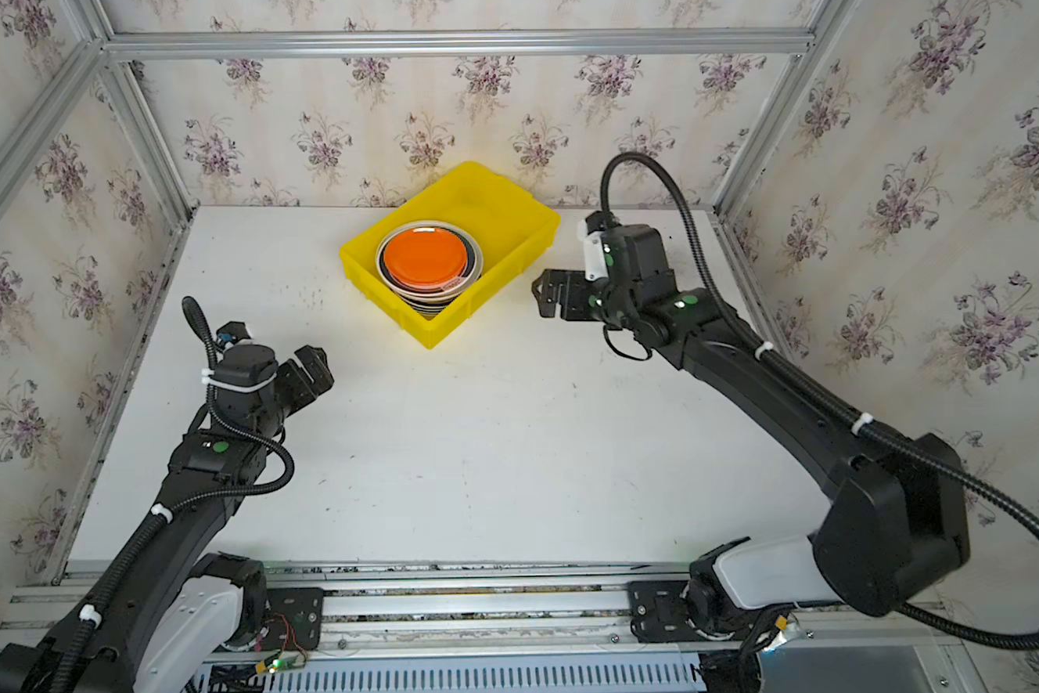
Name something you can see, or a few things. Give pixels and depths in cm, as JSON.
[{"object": "aluminium base rail", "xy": [404, 629], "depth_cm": 73.8}]
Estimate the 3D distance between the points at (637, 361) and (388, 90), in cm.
69.2
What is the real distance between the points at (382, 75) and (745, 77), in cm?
68.0
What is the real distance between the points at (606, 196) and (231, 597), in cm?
62.6
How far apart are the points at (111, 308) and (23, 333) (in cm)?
21.0
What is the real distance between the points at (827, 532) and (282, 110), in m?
1.060
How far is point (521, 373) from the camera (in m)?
0.988
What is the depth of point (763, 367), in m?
0.520
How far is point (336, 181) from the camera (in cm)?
123.8
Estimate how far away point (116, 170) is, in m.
1.039
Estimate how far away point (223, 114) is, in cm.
113.5
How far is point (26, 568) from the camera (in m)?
0.787
